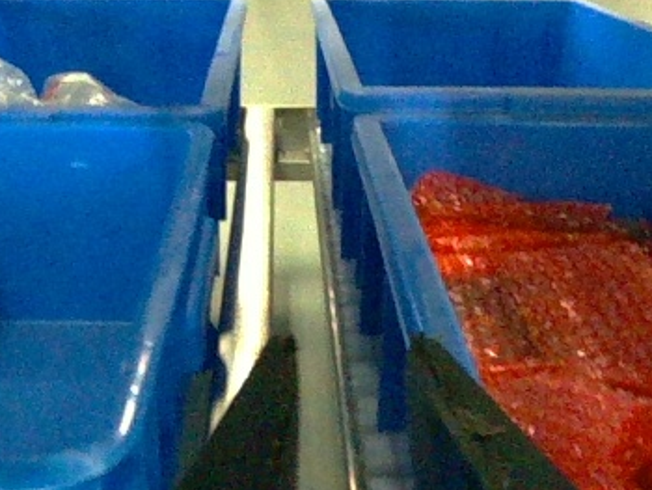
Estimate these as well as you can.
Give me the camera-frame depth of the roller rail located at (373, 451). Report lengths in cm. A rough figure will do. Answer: Close to 48 cm.
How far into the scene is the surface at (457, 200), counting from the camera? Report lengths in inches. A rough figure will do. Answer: 20 in, roughly.
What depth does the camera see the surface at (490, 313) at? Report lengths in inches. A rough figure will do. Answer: Approximately 17 in.
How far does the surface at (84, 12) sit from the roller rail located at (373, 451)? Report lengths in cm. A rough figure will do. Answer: ~68 cm
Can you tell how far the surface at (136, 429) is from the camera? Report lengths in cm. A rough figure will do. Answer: Roughly 24 cm.
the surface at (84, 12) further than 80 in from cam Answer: no
